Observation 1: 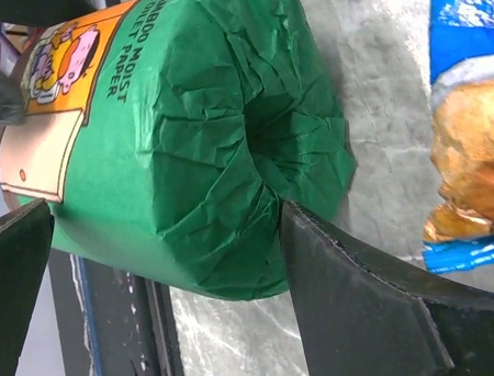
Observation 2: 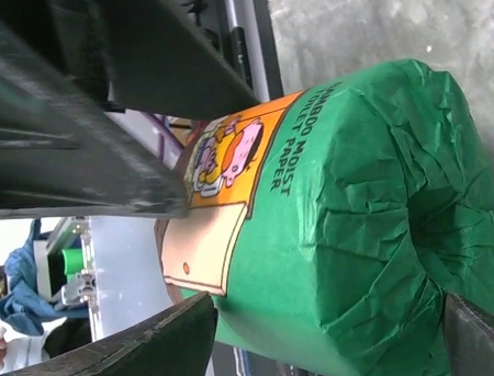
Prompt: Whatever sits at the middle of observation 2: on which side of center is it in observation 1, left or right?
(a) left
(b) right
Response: a

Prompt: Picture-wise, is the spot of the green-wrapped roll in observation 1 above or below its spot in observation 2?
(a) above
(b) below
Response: a

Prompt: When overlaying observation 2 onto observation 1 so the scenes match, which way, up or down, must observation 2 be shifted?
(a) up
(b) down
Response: a

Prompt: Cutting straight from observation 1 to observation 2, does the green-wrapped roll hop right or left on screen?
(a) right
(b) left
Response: a

